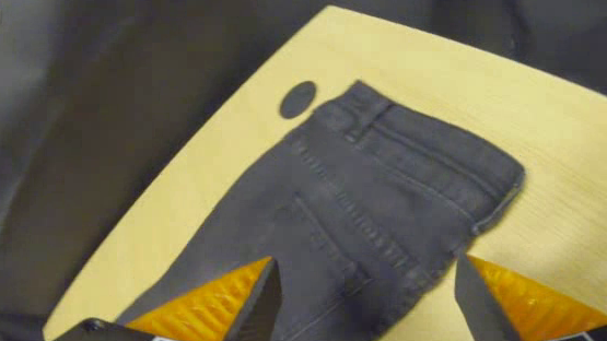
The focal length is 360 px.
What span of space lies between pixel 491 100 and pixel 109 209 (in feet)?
1.957

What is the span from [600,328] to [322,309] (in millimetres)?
169

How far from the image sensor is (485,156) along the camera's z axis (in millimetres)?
186

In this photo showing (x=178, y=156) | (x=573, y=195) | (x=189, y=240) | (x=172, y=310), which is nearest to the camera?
(x=172, y=310)

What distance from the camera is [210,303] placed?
0.114 meters

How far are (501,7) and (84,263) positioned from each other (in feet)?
3.637

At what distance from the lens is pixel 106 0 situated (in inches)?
13.97

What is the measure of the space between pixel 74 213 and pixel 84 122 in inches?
7.89

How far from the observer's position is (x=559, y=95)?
177mm

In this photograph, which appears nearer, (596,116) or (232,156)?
(596,116)

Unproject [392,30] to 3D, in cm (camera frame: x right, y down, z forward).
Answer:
(9.5, -17.4, 34.6)

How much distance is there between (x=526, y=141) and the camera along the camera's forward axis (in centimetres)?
18.1

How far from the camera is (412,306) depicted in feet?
0.589

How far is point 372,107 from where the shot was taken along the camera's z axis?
0.279 m

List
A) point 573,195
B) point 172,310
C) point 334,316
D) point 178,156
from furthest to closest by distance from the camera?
point 178,156, point 334,316, point 573,195, point 172,310

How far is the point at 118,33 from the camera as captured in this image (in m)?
0.392

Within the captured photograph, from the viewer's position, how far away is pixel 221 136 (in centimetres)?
44.6

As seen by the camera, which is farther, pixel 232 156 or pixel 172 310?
pixel 232 156

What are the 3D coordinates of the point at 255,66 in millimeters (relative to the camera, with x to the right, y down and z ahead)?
(-80, -184, 529)

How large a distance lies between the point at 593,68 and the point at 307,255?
35.13 inches

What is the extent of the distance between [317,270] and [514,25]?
811 mm

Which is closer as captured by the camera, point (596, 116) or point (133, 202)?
point (596, 116)

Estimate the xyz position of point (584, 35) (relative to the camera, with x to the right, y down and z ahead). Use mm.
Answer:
(657, -343, 567)
